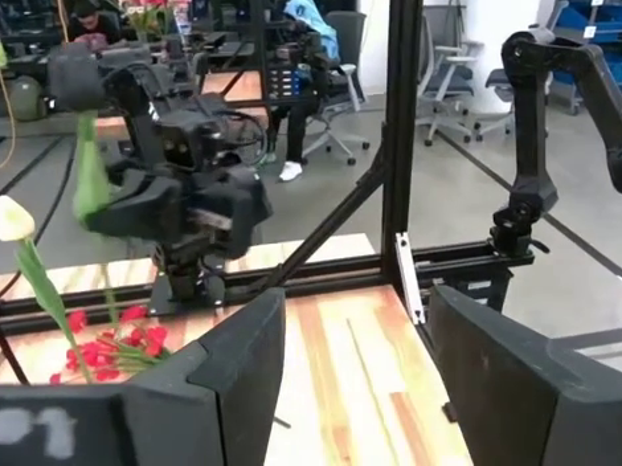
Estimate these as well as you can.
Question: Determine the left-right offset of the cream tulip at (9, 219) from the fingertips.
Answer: left 11.9 in

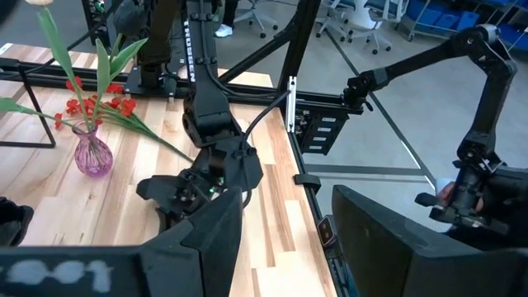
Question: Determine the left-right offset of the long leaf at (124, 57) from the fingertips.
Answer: left 8.7 in

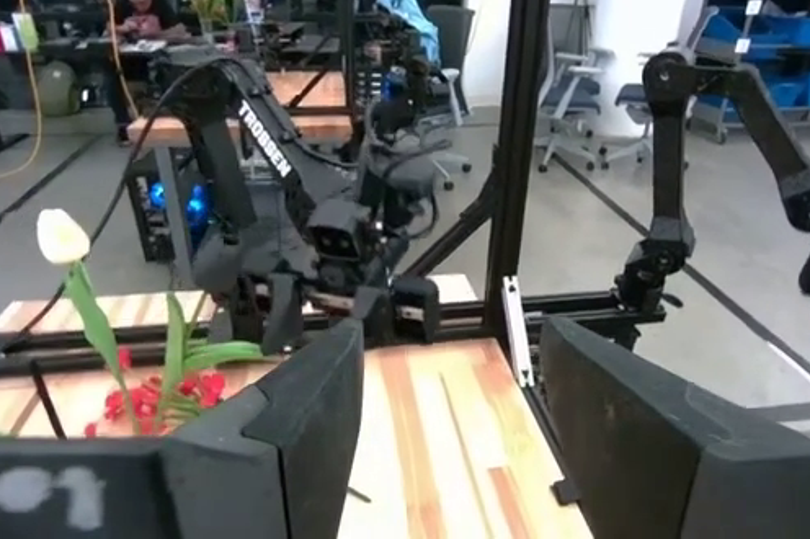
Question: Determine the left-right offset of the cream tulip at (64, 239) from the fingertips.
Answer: left 11.4 in

